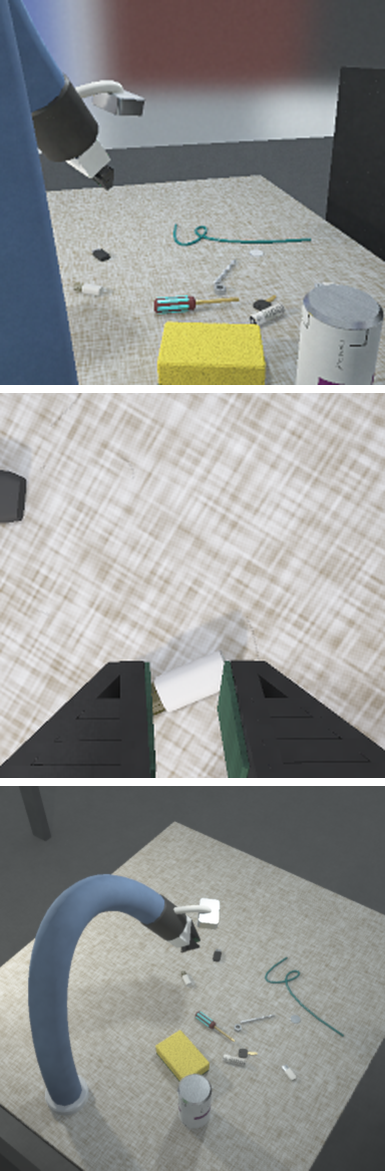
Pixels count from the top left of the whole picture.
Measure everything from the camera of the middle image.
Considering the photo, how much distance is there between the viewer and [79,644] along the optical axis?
0.259 m

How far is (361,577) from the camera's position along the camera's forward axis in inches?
9.82

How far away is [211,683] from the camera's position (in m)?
0.243

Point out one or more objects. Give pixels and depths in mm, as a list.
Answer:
- plug [188, 683]: 244 mm

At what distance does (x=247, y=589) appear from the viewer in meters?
0.253
